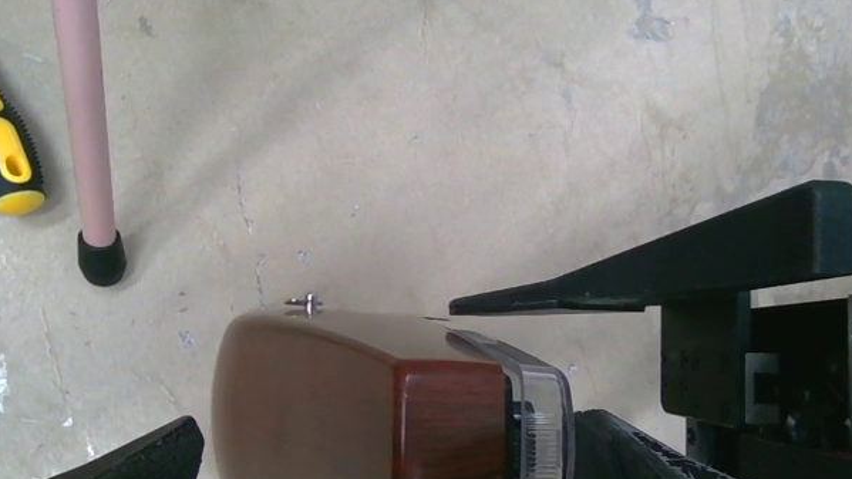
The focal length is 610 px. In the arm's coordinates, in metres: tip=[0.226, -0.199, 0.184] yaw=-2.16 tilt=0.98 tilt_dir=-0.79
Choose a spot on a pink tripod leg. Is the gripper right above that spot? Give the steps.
Pink tripod leg: at (87, 108)
Where the gripper would land: (393, 423)
Offset right in the image: about -0.094 m
Offset up in the image: about 0.108 m
Image right, in the arm's axes = (cos(yaw), sin(yaw)) = (cos(-2.16), sin(-2.16)) = (-0.556, -0.831)
Image up, in the arm's axes = (-sin(yaw), cos(yaw)) = (0.831, -0.556)
Move = offset right * image right + offset up * image up = -0.094 * (-0.556, -0.831) + 0.108 * (0.831, -0.556) = (0.142, 0.018) m
Target = tip + move = (0.226, -0.199) + (0.142, 0.018) = (0.368, -0.181) m
Distance to move = sqrt(0.142^2 + 0.018^2) = 0.143 m
Lined up (within 0.02 m)? 0.143 >= 0.02, so no
